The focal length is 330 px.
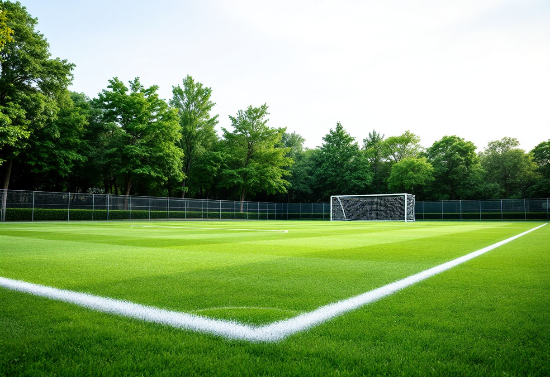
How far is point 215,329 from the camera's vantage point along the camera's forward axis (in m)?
2.12

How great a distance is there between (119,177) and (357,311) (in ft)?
127

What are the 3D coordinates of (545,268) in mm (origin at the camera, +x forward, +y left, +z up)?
(4676, -3820, -1122)

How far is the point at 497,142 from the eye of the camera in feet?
183

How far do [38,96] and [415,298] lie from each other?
98.9 feet

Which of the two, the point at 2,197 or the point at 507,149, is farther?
the point at 507,149

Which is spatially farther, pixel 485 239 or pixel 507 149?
pixel 507 149

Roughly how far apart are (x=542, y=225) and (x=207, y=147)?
36.7 m

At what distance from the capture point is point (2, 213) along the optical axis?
23312 mm

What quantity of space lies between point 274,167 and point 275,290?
135 ft

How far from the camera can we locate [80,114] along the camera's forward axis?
3250cm

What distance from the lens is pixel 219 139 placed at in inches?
1925

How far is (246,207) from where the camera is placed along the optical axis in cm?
4272

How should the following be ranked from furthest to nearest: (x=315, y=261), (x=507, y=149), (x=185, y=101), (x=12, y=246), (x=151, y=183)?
(x=507, y=149) → (x=185, y=101) → (x=151, y=183) → (x=12, y=246) → (x=315, y=261)

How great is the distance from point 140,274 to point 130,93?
3530 centimetres

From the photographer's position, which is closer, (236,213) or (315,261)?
(315,261)

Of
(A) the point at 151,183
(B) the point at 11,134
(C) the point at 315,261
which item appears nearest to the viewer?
(C) the point at 315,261

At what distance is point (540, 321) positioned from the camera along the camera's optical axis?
2.29 metres

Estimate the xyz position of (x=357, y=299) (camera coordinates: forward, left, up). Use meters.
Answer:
(2.92, -0.73, -0.98)

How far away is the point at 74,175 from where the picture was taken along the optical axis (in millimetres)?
36125

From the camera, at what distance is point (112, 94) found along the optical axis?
32.2 metres

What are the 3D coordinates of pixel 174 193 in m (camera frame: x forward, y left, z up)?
(49.62, 15.03, -0.71)

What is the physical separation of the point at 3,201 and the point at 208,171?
20.8 metres
